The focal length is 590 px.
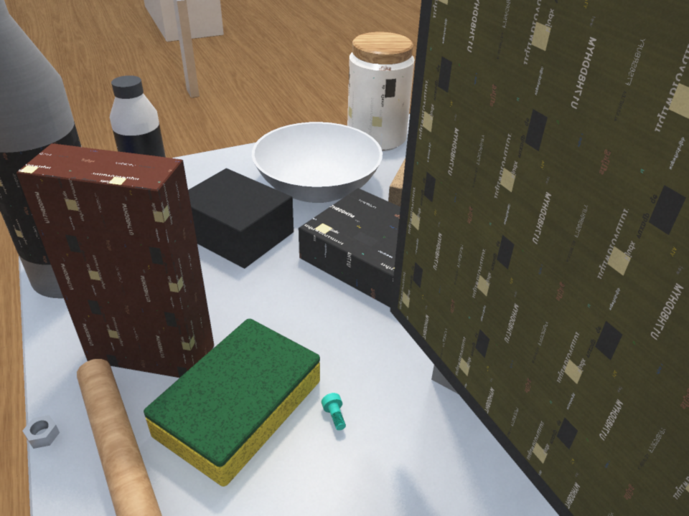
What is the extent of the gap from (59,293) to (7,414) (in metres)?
0.80

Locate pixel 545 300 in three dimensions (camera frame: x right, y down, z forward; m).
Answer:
(0.085, 0.018, 0.251)

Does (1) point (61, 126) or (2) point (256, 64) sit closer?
(1) point (61, 126)

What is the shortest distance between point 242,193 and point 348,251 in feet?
0.44

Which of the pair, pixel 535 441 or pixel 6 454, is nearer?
pixel 535 441

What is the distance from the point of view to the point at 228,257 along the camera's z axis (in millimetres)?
583

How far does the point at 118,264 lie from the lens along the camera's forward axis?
0.40 m

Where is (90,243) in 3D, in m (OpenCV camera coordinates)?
(-0.169, -0.010, 0.395)

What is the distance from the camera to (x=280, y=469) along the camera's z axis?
0.41 meters

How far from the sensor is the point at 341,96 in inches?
93.26

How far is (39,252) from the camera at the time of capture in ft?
1.66

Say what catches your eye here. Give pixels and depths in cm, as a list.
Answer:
- sponge (233, 400): 41.9 cm
- bottle (135, 119): 62.2 cm

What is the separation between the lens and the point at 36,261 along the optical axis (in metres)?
0.51

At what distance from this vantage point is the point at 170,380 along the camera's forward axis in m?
0.47

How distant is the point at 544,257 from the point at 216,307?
355 millimetres

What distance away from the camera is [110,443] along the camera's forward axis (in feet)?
1.30

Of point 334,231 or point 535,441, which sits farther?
point 334,231

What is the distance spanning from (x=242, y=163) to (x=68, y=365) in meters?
0.34
